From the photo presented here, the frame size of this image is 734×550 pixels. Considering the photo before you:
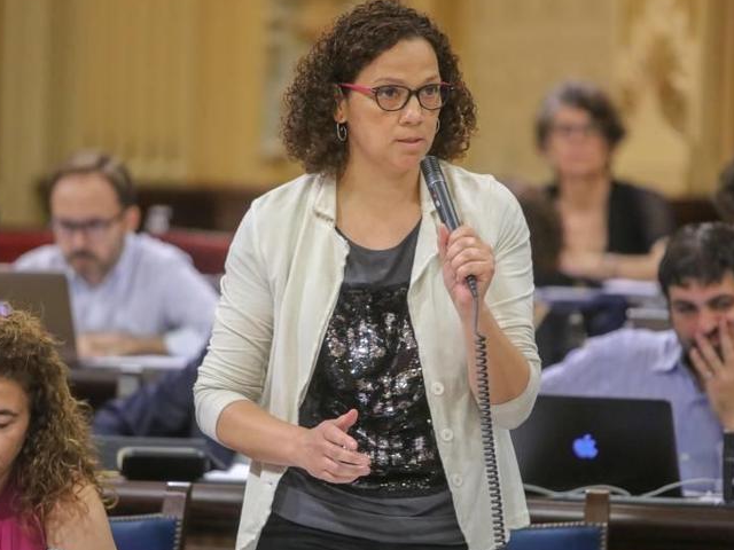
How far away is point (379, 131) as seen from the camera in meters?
4.83

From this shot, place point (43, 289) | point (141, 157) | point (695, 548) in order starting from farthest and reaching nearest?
point (141, 157) → point (43, 289) → point (695, 548)

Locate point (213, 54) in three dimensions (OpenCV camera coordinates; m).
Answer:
(-0.74, -1.07, 18.28)

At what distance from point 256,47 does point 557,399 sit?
11151 millimetres

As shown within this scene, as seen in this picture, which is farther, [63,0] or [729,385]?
[63,0]

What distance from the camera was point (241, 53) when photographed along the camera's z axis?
18205mm

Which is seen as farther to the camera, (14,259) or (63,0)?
(63,0)

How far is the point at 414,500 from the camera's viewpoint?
4.73 meters

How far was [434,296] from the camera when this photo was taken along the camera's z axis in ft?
15.7

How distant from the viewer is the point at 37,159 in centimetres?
1797

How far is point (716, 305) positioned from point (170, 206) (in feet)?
33.1

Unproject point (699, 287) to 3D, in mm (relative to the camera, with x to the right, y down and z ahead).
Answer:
(676, 25, 7697)

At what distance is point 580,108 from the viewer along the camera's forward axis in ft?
42.6

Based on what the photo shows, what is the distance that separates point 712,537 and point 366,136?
1.85 metres

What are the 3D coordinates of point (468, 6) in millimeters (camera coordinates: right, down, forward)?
(463, -1228, 17248)

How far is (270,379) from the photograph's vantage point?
490 centimetres

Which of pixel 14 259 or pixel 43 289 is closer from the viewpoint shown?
pixel 43 289

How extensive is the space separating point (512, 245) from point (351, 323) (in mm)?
233

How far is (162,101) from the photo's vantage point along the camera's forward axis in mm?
18065

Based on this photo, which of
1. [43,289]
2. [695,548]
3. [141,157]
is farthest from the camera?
[141,157]

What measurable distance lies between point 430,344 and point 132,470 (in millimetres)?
2582

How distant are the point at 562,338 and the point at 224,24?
26.6ft

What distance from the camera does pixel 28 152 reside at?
17974 mm
